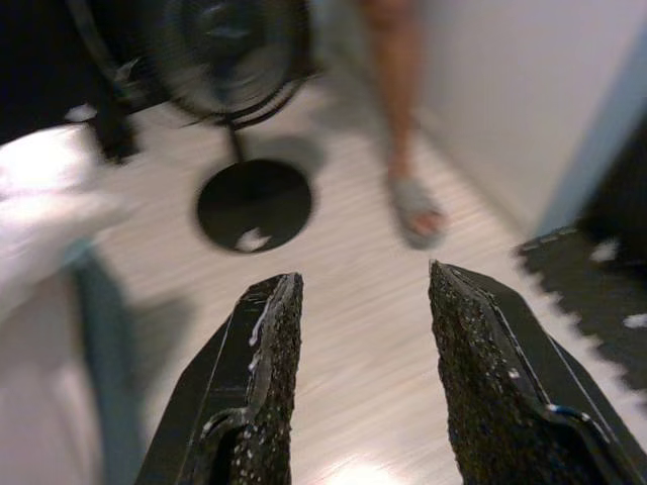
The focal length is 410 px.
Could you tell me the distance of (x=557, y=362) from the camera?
65 mm

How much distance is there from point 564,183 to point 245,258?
2.387 feet

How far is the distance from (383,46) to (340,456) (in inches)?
32.15

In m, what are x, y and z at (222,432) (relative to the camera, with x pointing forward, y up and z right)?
(0.059, -0.027, -0.015)

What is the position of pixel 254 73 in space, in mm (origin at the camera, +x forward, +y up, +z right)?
(837, 348, -143)

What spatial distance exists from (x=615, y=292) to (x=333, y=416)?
2.072 ft

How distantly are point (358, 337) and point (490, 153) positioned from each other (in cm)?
50.1

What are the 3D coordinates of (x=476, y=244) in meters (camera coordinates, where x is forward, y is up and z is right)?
(1.022, -0.001, 0.379)

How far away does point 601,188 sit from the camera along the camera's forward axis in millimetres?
841

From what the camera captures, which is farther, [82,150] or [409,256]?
[409,256]

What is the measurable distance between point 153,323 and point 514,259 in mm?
849

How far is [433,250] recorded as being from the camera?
102.4cm

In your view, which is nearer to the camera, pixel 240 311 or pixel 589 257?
pixel 240 311

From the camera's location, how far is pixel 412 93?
0.904 m

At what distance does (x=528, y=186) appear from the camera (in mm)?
860

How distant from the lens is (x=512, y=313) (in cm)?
7.4

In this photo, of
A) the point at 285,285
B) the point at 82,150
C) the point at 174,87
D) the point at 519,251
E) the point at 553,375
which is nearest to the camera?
the point at 553,375

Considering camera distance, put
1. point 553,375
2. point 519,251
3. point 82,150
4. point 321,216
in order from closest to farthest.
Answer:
point 553,375
point 82,150
point 519,251
point 321,216

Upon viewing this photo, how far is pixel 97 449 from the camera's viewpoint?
0.630m

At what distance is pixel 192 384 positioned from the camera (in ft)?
0.221

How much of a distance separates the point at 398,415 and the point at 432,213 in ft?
1.429

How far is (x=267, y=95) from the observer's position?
0.857 m

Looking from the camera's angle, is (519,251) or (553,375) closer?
(553,375)
